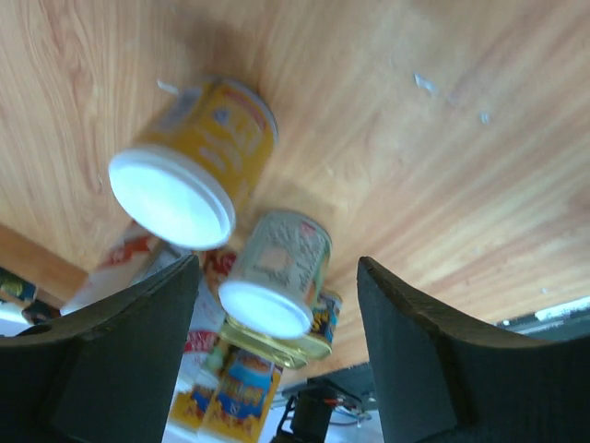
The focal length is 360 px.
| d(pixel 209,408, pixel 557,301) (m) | 0.35 |
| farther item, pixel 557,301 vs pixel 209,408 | pixel 209,408 |
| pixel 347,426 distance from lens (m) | 0.73 |
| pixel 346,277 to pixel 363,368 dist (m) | 0.22 |
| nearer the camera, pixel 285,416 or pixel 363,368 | pixel 363,368 |
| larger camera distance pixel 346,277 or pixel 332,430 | pixel 332,430 |
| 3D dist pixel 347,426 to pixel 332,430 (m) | 0.13 |
